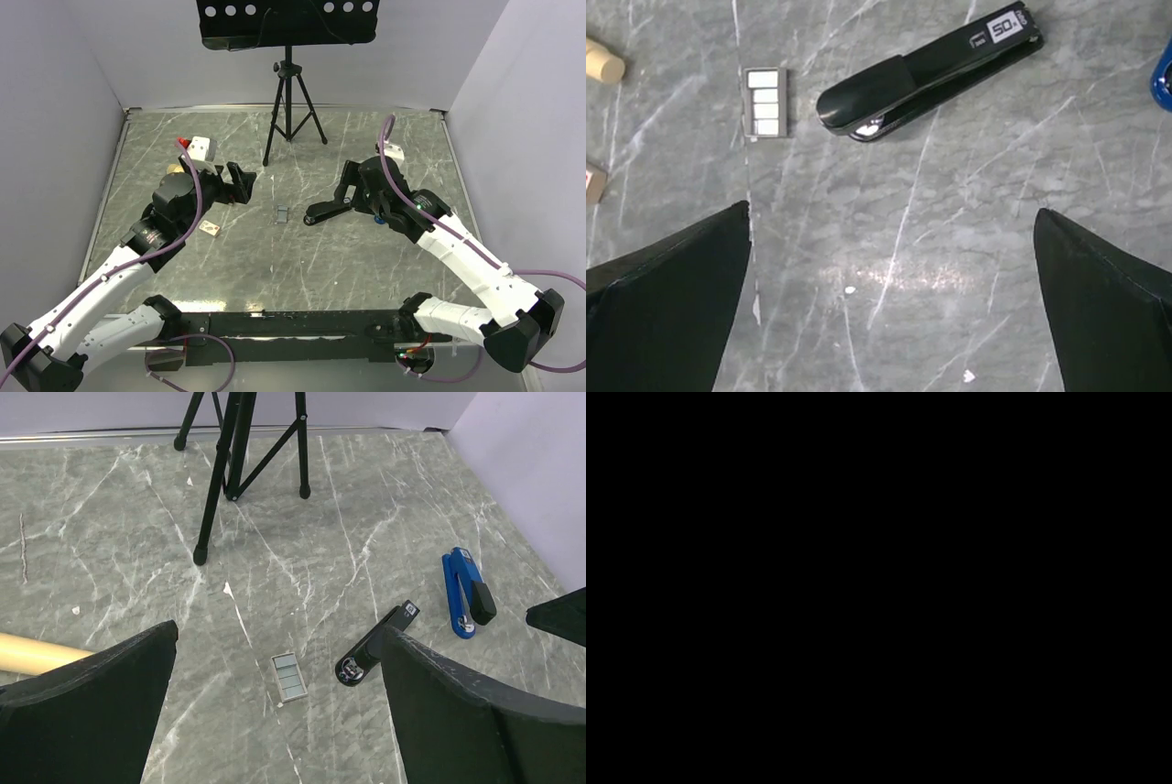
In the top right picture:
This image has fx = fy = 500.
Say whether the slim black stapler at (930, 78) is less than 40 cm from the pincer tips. yes
